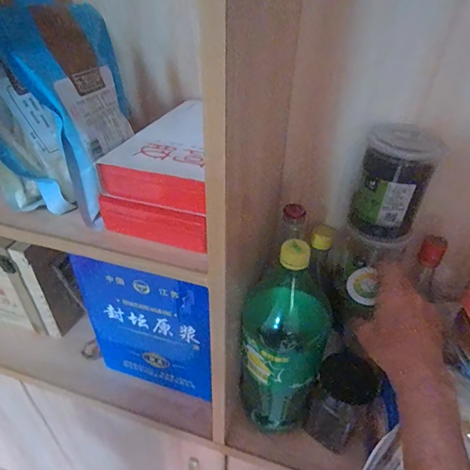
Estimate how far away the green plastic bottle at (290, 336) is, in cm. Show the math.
Opposite edges: (288, 239), (284, 431)
Real size ≈ 23.9 cm
Apparent size = √((288 - 284)² + (431 - 239)²) = 192 px
Focal length ≈ 360 px
Distance from the camera = focal length · real size / apparent size = 360 · 23.9 / 192 = 44.8 cm
